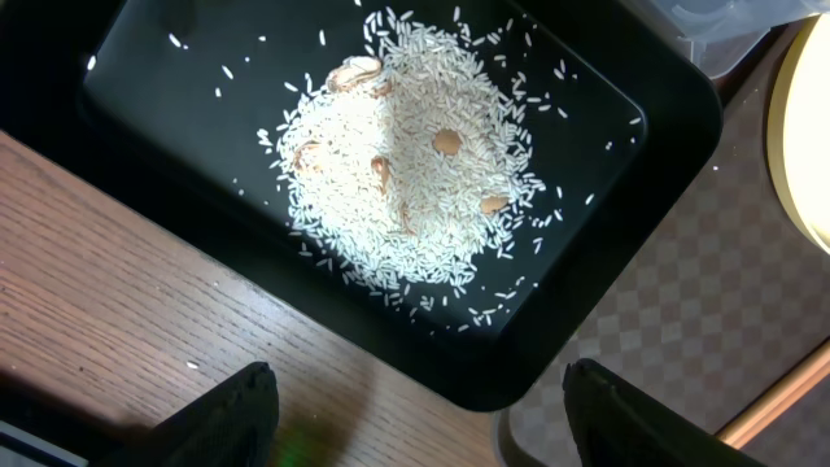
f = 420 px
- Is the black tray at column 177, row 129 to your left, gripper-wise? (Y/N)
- Y
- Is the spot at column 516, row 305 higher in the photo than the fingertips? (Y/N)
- Y.
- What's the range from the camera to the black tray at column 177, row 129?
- 8.1 inches from the camera.
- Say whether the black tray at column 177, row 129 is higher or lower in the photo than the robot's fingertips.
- In the photo, the black tray at column 177, row 129 appears higher than the robot's fingertips.
